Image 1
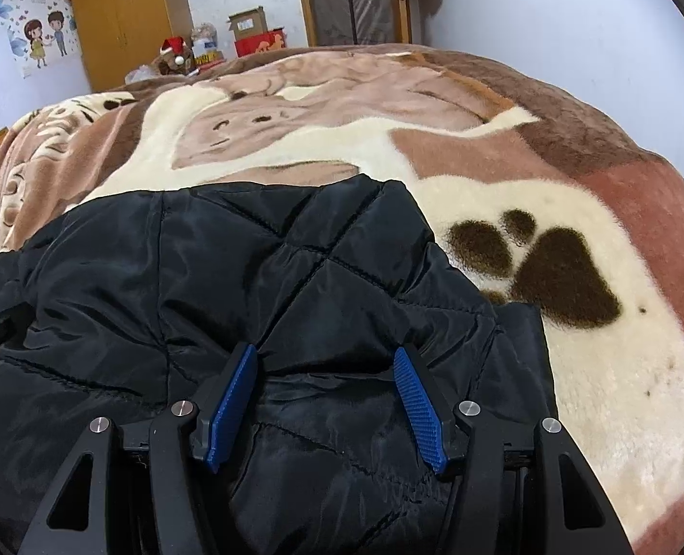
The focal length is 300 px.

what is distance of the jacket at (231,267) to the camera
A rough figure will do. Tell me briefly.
The jacket at (231,267) is at a depth of 5 inches.
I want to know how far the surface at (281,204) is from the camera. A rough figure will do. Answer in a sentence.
From the lens, the surface at (281,204) is about 5 inches away.
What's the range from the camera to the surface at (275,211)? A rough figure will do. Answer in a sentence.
The range from the camera to the surface at (275,211) is 5 inches.
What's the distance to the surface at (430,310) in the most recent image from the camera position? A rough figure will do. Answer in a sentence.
The distance between the lens and the surface at (430,310) in the most recent image is 5 inches.
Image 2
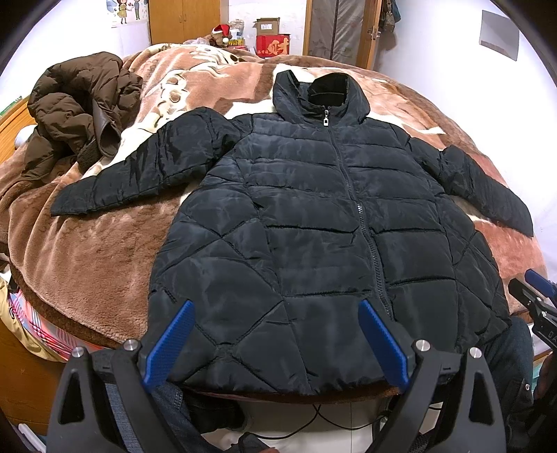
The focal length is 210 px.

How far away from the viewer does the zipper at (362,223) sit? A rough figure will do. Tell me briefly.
The zipper at (362,223) sits 11 inches from the camera.
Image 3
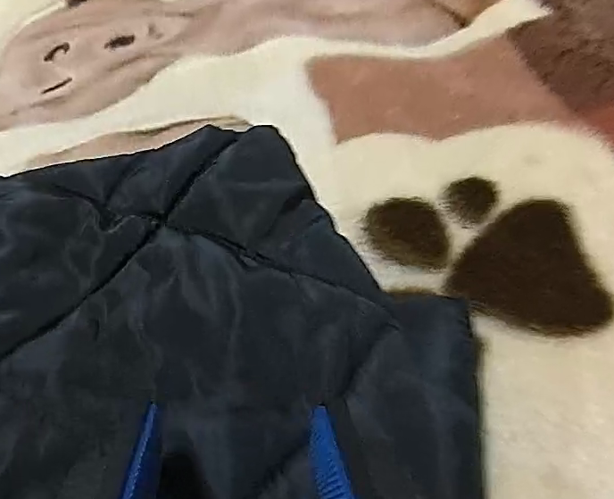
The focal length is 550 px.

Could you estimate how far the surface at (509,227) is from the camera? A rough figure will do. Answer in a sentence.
The surface at (509,227) appears at a camera distance of 10 inches.
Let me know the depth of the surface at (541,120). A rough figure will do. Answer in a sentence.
From where the picture was taken, the surface at (541,120) is about 11 inches away.
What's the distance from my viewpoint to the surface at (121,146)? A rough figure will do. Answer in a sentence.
The surface at (121,146) has a depth from the camera of 14 inches.
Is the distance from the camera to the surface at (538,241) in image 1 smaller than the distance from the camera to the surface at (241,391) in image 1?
no
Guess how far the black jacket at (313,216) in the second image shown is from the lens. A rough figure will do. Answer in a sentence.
The black jacket at (313,216) in the second image shown appears at a camera distance of 11 inches.
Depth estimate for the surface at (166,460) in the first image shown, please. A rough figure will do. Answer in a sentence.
The surface at (166,460) in the first image shown has a depth from the camera of 2 inches.
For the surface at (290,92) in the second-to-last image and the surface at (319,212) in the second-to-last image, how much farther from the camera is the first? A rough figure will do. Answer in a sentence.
Relative to the surface at (319,212) in the second-to-last image, the surface at (290,92) in the second-to-last image is further back by 7 inches.
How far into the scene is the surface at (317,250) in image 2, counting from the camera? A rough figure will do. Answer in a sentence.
Measured from the camera, the surface at (317,250) in image 2 is 10 inches away.
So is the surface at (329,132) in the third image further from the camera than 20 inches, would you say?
no
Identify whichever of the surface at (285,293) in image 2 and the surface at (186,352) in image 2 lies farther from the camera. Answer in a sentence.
Between the surface at (285,293) in image 2 and the surface at (186,352) in image 2, the one lying at greater depth is the surface at (285,293) in image 2.
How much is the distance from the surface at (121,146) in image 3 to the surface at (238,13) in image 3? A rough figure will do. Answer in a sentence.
The segment joining the surface at (121,146) in image 3 and the surface at (238,13) in image 3 has a length of 8 inches.
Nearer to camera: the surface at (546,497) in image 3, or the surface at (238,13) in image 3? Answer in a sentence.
When the surface at (546,497) in image 3 and the surface at (238,13) in image 3 are compared by distance to the camera, the closer is the surface at (546,497) in image 3.
